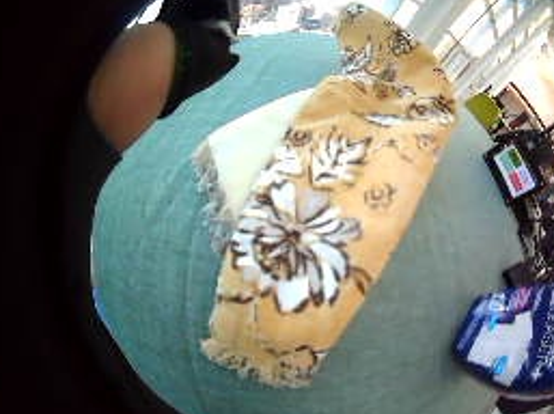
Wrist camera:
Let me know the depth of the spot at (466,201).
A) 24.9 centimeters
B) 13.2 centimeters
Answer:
B) 13.2 centimeters
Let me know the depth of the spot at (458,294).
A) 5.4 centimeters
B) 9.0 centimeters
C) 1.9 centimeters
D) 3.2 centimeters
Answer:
B) 9.0 centimeters
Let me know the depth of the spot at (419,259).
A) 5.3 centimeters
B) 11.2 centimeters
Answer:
B) 11.2 centimeters
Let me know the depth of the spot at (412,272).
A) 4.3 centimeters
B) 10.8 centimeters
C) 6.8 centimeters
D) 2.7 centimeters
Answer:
B) 10.8 centimeters
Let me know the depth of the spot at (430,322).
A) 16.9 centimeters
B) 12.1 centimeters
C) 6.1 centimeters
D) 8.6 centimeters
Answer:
D) 8.6 centimeters
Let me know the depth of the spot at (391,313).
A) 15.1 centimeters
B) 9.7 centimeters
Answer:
B) 9.7 centimeters
